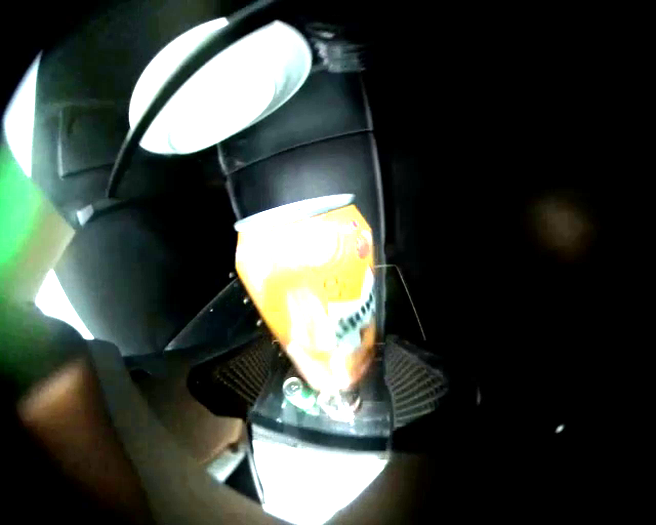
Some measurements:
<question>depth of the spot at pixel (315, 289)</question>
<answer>5.8 centimeters</answer>
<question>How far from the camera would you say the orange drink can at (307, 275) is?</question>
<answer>5.7 centimeters</answer>
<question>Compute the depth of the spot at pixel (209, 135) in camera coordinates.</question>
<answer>11.3 centimeters</answer>
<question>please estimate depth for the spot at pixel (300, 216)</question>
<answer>5.7 centimeters</answer>
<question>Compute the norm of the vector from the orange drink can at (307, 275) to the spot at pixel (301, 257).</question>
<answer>0.7 centimeters</answer>
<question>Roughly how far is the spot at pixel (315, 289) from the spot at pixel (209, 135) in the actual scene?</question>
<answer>19.7 centimeters</answer>
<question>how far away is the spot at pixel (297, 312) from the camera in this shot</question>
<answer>6.1 centimeters</answer>
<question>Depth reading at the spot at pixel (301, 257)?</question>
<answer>5.5 centimeters</answer>
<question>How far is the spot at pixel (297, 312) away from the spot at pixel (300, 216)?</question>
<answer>3.8 centimeters</answer>
